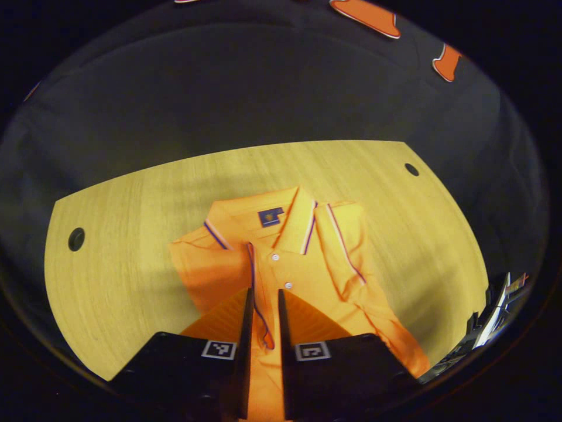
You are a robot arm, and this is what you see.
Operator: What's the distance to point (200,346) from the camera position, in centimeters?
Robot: Approximately 5.8 cm
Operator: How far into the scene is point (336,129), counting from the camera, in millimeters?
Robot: Approximately 400 mm
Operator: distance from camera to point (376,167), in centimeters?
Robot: Approximately 38.5 cm
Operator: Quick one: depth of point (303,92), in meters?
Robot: Approximately 0.276 m
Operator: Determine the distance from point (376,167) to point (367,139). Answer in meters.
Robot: Approximately 0.144 m
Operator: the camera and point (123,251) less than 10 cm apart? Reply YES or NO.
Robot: NO
